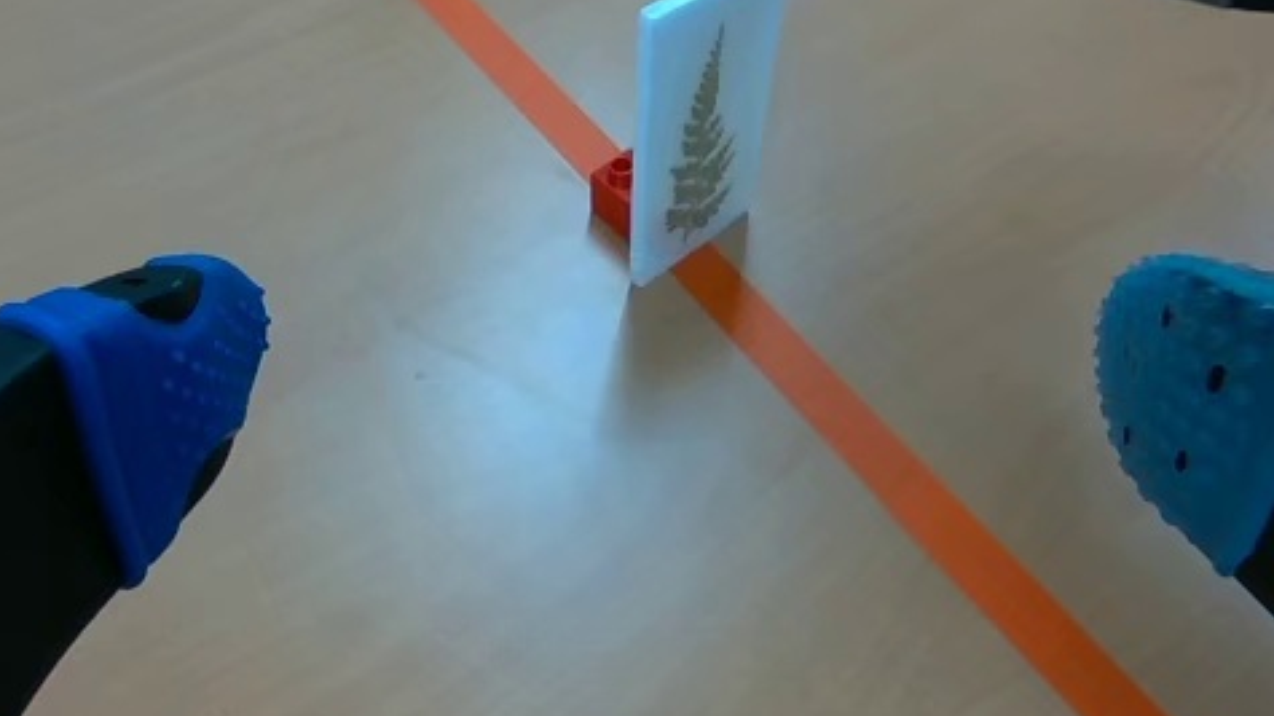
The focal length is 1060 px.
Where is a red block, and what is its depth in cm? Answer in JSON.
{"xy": [610, 181], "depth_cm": 36.3}
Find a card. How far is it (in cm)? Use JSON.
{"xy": [712, 33], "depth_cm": 29.3}
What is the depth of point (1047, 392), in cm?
34.1
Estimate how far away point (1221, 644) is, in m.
0.297
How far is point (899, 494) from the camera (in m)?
0.319
